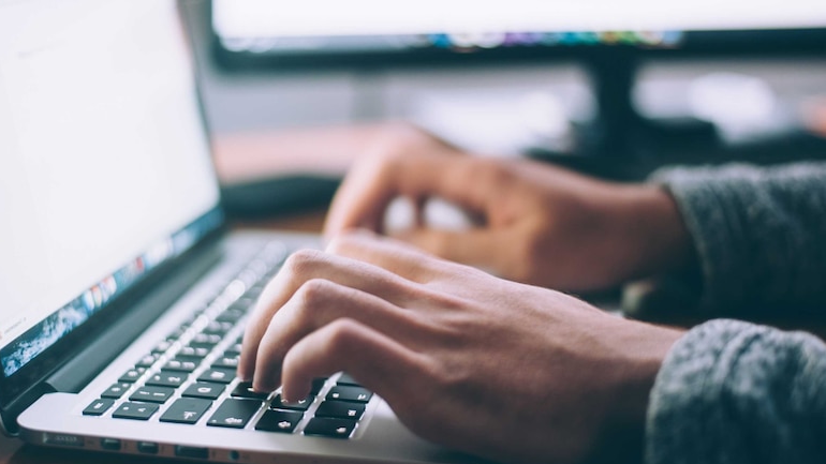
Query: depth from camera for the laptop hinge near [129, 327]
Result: approx. 55.6 cm
